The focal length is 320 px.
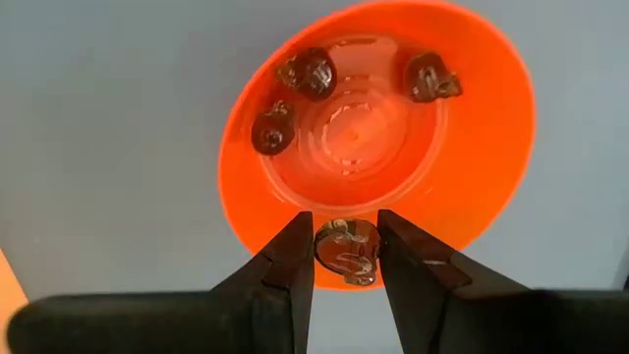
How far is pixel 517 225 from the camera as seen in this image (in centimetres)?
20.5

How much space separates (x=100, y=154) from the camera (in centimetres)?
14.0

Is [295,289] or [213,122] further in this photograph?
[213,122]

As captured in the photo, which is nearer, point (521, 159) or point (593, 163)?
point (521, 159)

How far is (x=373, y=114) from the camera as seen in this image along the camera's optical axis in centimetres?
15.0

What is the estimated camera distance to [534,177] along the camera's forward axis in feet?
0.616

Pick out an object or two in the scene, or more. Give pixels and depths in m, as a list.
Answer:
- dark grey trinket (346, 245): 0.094 m
- red bowl (246, 168): 0.130 m

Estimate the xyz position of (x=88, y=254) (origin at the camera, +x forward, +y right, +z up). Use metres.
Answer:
(0.163, -0.116, -0.040)

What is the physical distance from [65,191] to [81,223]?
19mm

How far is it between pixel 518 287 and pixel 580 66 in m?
0.154

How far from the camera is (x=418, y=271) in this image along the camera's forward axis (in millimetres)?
72

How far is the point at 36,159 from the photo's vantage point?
0.448ft

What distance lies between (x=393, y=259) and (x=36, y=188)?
0.517 ft

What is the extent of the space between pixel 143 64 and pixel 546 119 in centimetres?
19.8

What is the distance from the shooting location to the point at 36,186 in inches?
5.60

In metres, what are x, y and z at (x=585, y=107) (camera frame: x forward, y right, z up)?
(0.170, 0.146, 0.037)

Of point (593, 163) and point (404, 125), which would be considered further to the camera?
point (593, 163)

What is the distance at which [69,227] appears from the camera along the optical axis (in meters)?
0.154
